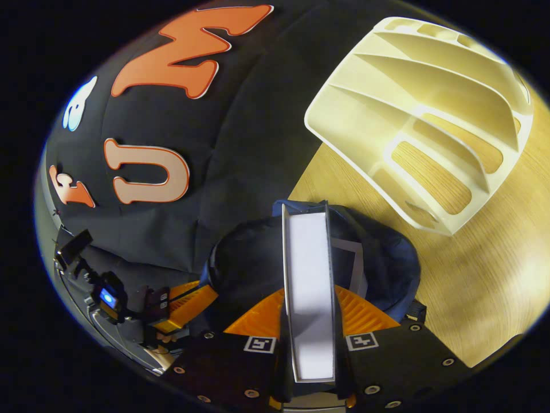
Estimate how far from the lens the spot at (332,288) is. The depth is 10.3 centimetres.
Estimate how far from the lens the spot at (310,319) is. The depth is 9.6 centimetres.
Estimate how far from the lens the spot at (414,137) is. The depth is 22.6 centimetres.
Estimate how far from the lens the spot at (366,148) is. The depth is 27.1 centimetres.
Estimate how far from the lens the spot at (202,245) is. The depth is 61.2 centimetres.
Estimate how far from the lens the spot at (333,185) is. The depth is 44.8 centimetres.
